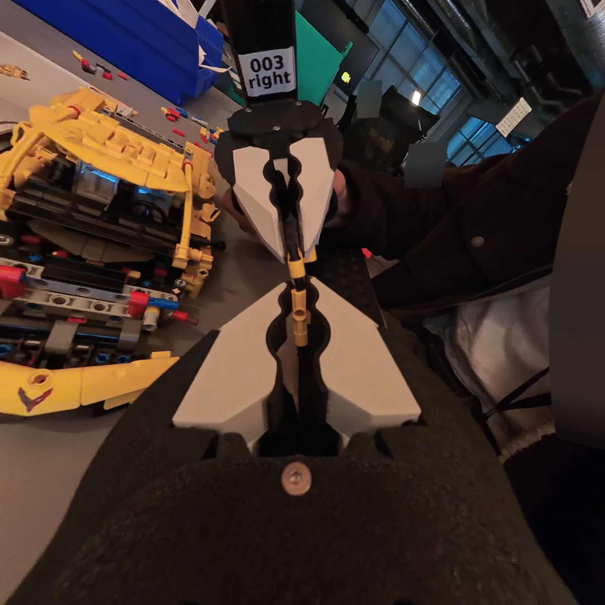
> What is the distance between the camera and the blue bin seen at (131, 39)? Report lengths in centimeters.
35.2 centimeters
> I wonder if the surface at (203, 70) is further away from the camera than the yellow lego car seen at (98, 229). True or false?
true
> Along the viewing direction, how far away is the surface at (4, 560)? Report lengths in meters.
0.085 meters
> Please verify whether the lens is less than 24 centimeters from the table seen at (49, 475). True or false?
true
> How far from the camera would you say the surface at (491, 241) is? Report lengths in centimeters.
31.9 centimeters
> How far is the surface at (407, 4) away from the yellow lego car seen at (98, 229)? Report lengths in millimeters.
7592 millimeters
